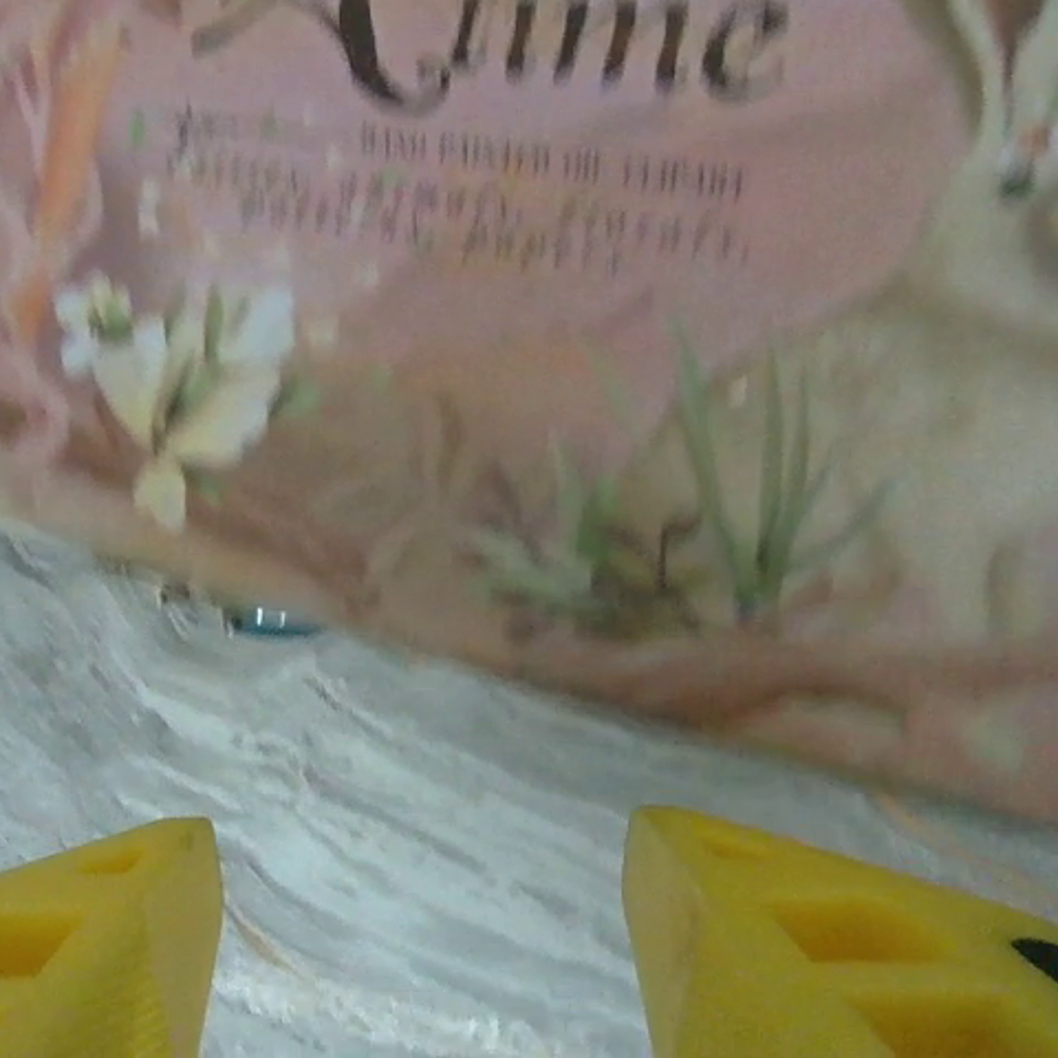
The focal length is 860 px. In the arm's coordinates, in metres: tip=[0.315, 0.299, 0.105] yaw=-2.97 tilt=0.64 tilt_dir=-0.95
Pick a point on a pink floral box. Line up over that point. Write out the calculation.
Pink floral box: at (642, 358)
Where the gripper would land: (554, 752)
Error right in the image ≈ 0.025 m
Error up in the image ≈ 0.053 m
Image right, in the arm's axes = (cos(yaw), sin(yaw)) = (cos(-2.97), sin(-2.97)) = (-0.985, -0.171)
Image up, in the arm's axes = (-sin(yaw), cos(yaw)) = (0.171, -0.985)
Move = error right * image right + error up * image up = 0.025 * (-0.985, -0.171) + 0.053 * (0.171, -0.985) = (-0.016, -0.056) m
New position = tip + move = (0.315, 0.299) + (-0.016, -0.056) = (0.299, 0.243) m
Distance to move = sqrt((-0.016)^2 + (-0.056)^2) = 0.058 m
Lined up before the move (within 0.02 m)? 0.058 >= 0.02, so no
